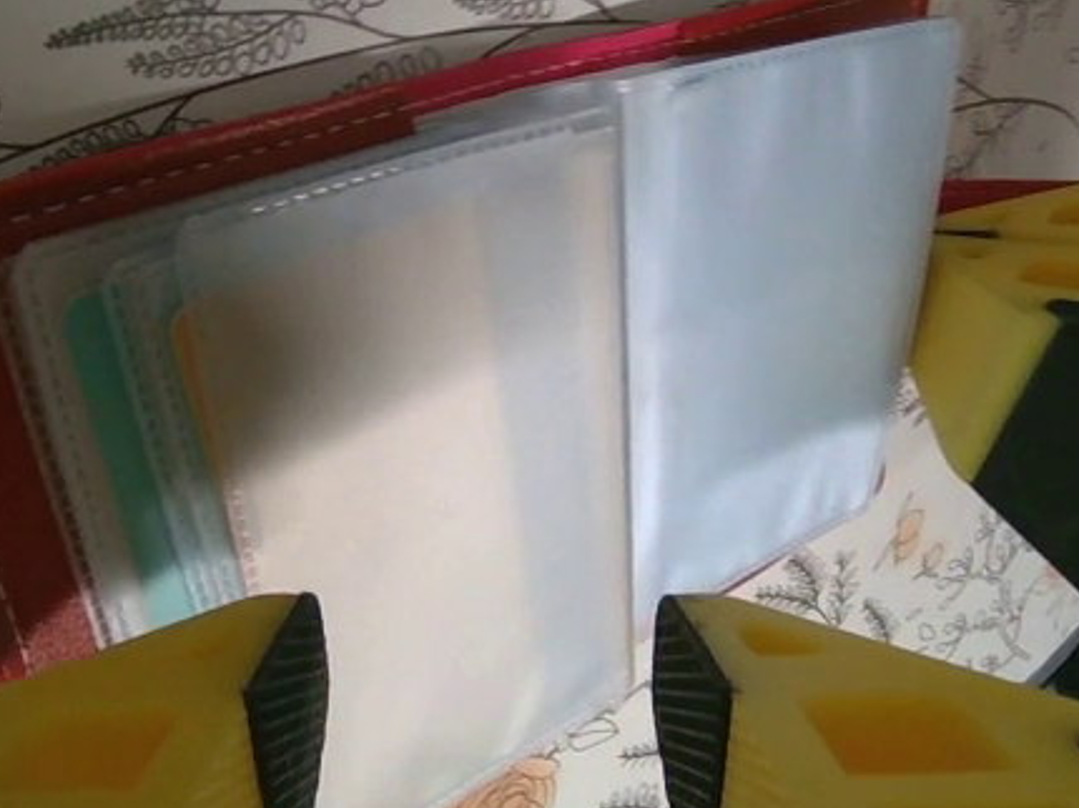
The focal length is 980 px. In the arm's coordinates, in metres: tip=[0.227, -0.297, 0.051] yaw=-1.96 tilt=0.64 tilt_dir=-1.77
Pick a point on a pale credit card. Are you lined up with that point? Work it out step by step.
Pale credit card: pixel (402, 432)
Where the gripper would land if lowered straight down: (356, 515)
Error right in the image: about 0.007 m
Error up in the image: about 0.009 m
Image right, in the arm's axes = (cos(yaw), sin(yaw)) = (cos(-1.96), sin(-1.96)) = (-0.379, -0.925)
Image up, in the arm's axes = (-sin(yaw), cos(yaw)) = (0.925, -0.379)
Move = error right * image right + error up * image up = 0.007 * (-0.379, -0.925) + 0.009 * (0.925, -0.379) = (0.006, -0.010) m
Target = tip + move = (0.227, -0.297) + (0.006, -0.010) = (0.233, -0.307) m
Distance to move = sqrt(0.006^2 + (-0.010)^2) = 0.012 m
Lined up (within 0.02 m)? 0.012 < 0.02, so yes
